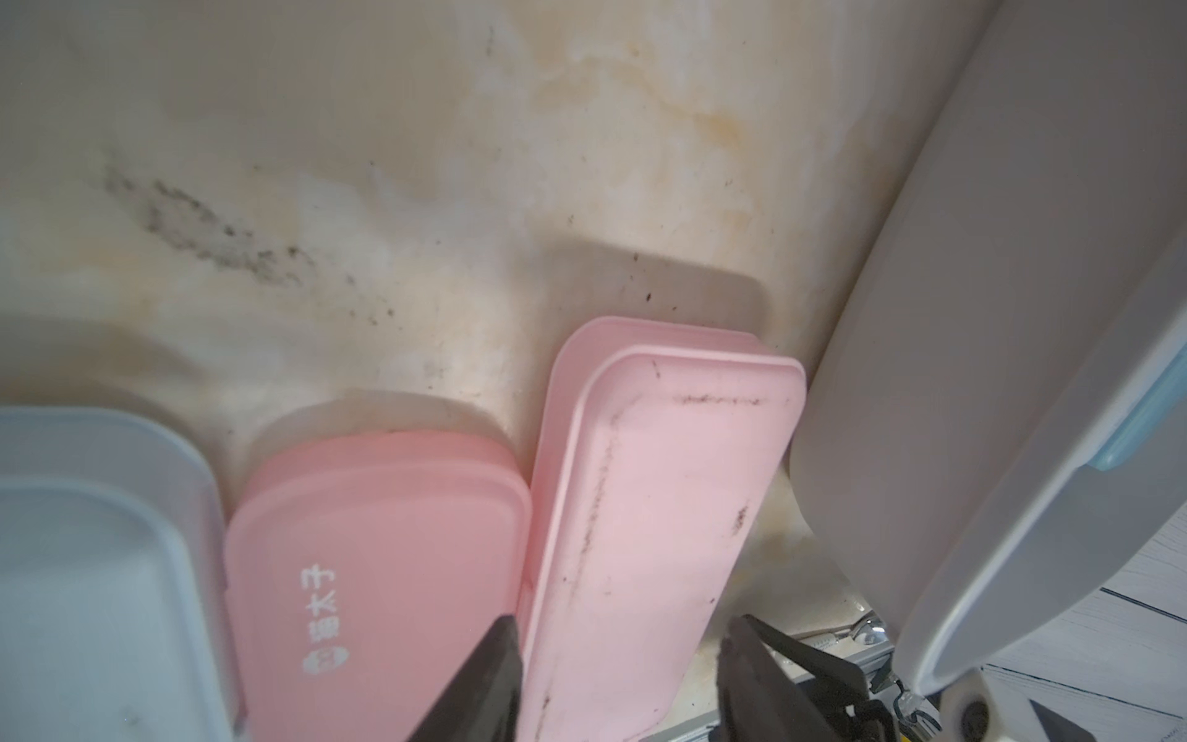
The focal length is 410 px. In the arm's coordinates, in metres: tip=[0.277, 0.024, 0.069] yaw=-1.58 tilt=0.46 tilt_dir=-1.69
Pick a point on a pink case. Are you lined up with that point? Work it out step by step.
Pink case: at (377, 534)
Going straight down, the gripper lands at: (551, 512)
Error right in the image ≈ -0.045 m
Error up in the image ≈ 0.005 m, ignoring height (the point only appears below the landing spot because of the viewpoint)
Image right, in the arm's axes = (cos(yaw), sin(yaw)) = (cos(-1.58), sin(-1.58)) = (-0.009, -1.000)
Image up, in the arm's axes = (-sin(yaw), cos(yaw)) = (1.000, -0.009)
Move = error right × image right + error up × image up = -0.045 × (-0.009, -1.000) + 0.005 × (1.000, -0.009) = (0.005, 0.045) m
Goal = tip + move = (0.277, 0.024) + (0.005, 0.045) = (0.282, 0.069) m
Length of the move = √(0.005² + 0.045²) = 0.045 m
Lined up (within 0.02 m)? 0.045 ≥ 0.02, so no
